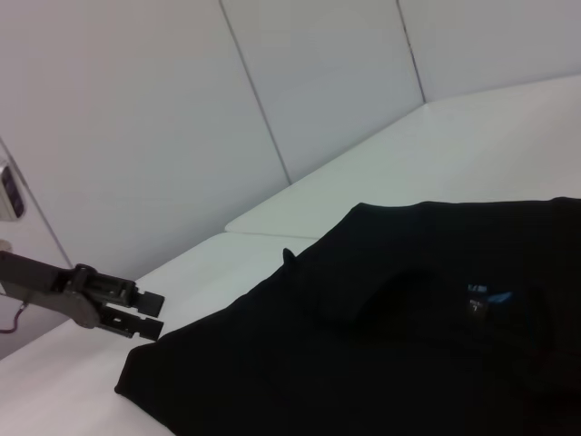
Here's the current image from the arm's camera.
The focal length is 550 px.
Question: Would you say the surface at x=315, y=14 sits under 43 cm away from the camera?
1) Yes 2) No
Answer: 2

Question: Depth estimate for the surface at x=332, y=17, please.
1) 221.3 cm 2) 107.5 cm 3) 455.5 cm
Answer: 2

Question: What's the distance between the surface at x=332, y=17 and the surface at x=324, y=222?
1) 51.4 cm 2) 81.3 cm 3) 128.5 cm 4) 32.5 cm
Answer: 1

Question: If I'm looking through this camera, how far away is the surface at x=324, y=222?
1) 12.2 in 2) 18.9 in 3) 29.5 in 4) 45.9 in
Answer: 3

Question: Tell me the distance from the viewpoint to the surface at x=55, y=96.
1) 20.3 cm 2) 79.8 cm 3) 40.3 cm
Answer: 2

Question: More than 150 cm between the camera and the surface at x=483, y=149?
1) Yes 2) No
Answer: 2

